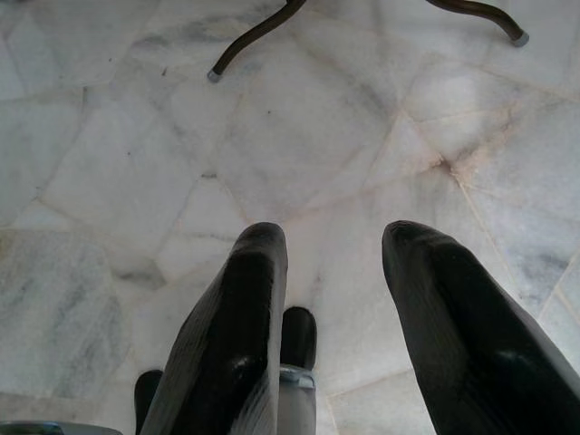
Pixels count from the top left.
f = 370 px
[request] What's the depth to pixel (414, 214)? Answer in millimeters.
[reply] 693 millimeters.
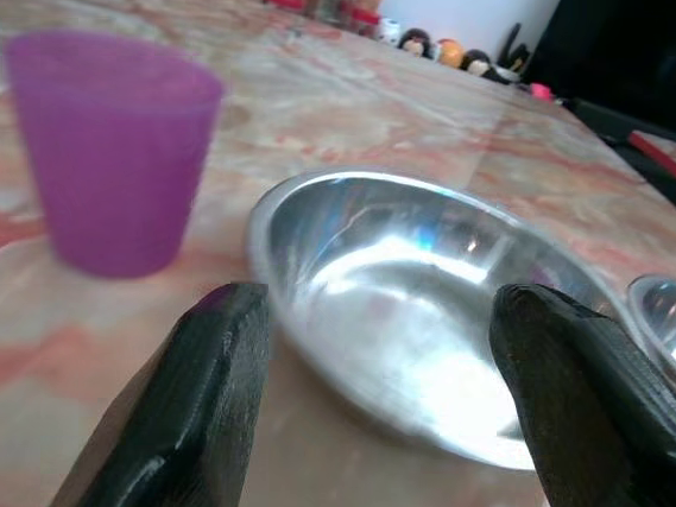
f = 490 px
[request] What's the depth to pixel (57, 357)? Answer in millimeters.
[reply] 173 millimeters.
